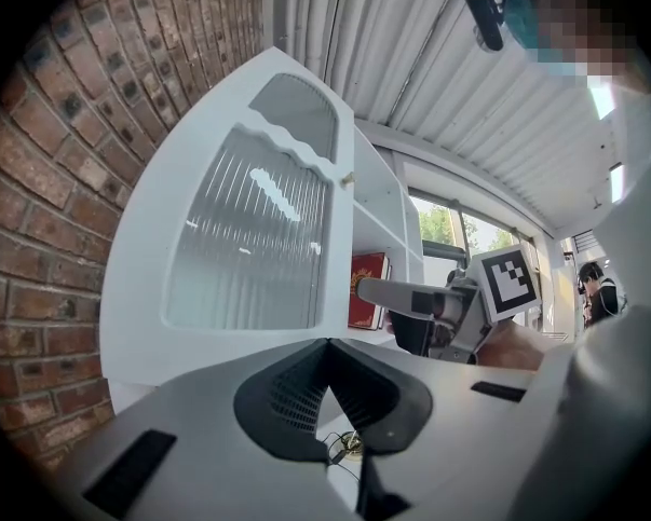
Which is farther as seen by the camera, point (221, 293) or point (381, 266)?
point (381, 266)

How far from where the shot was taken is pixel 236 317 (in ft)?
0.521

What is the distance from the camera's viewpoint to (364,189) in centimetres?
73.9

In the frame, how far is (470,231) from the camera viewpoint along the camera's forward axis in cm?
162.8

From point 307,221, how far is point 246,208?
8.9 centimetres

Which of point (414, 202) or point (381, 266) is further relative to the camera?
point (414, 202)

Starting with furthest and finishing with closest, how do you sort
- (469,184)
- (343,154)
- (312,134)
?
1. (469,184)
2. (343,154)
3. (312,134)

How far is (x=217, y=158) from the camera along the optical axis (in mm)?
154

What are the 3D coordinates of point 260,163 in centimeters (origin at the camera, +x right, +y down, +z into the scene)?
(-9.0, -13.3, 19.6)

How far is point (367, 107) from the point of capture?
1.091 metres

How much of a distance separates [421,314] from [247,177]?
254 mm

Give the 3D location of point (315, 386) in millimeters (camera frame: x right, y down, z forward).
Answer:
(-7, 80, 89)

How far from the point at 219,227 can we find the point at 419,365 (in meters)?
0.204

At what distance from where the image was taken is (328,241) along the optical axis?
0.827ft

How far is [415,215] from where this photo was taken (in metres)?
0.849

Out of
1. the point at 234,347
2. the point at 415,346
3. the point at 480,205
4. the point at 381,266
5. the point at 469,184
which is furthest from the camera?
the point at 480,205

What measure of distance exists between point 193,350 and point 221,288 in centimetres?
6.7

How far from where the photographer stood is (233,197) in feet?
0.558

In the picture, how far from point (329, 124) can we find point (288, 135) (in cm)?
16.2

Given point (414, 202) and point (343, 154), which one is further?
point (414, 202)

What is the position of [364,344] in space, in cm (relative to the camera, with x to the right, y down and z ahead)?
(2.4, 5.3, 9.4)

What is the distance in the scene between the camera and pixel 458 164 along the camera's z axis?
127.1 cm

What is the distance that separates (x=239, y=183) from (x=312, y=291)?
0.559 ft
